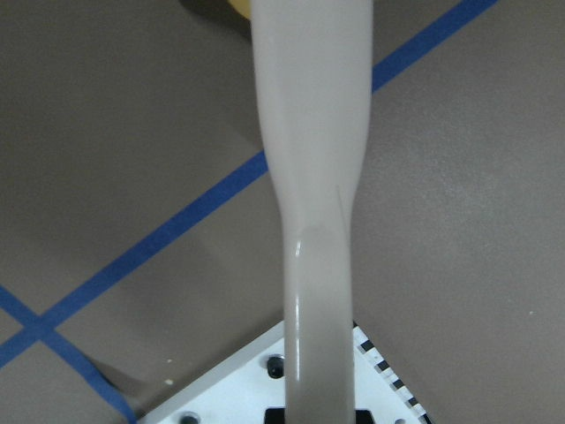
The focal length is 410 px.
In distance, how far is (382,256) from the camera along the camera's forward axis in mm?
223

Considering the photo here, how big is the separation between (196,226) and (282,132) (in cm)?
10.0

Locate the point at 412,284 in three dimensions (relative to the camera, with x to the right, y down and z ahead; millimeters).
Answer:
(73, 42, 231)

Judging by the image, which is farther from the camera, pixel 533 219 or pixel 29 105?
pixel 533 219

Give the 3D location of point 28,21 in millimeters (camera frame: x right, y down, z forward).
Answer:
(-103, -77, 164)

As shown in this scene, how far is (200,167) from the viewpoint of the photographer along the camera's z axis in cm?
19.4

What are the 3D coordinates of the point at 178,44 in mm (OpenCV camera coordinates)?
(-45, -71, 174)

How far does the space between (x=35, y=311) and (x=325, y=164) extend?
177 millimetres

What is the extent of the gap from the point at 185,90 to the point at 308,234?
10.1 centimetres

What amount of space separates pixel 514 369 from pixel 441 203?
0.441 ft

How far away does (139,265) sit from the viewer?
0.676 feet

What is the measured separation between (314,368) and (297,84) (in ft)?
0.267

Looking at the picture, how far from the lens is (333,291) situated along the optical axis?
118mm

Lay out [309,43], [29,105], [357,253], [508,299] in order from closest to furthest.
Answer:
[309,43], [29,105], [357,253], [508,299]

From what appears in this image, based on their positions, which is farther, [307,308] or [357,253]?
[357,253]

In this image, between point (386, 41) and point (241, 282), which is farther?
point (241, 282)

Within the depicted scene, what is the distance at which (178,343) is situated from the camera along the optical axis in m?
0.224

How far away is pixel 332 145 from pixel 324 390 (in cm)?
7.0

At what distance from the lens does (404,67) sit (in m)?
0.190

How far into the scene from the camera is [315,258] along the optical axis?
11.8cm

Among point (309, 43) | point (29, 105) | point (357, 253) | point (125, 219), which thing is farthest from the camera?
point (357, 253)

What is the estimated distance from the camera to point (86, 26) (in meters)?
0.167

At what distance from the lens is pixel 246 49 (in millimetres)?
178
